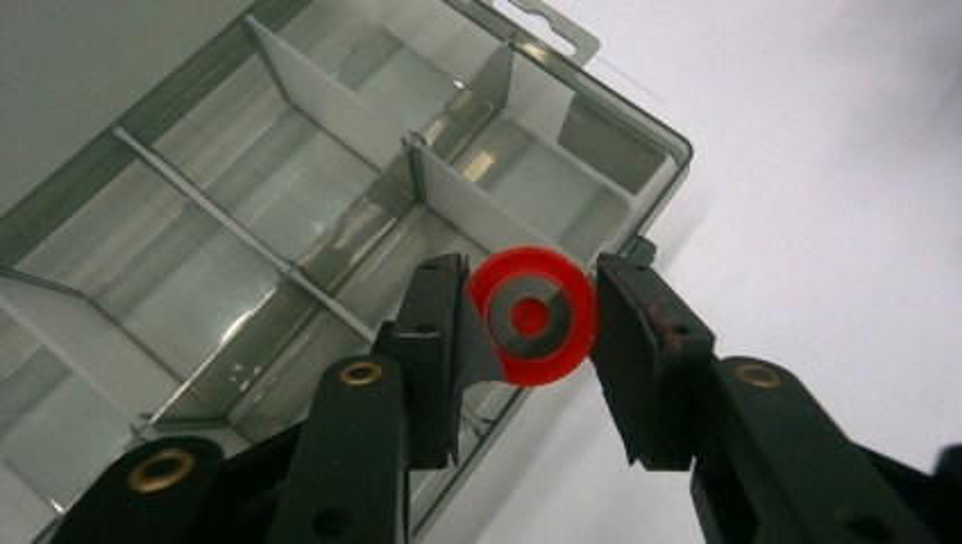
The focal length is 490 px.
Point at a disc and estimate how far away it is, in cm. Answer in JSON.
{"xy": [532, 293], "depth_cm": 8.8}
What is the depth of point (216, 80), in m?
0.14
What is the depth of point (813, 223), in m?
0.18
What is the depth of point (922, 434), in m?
0.17
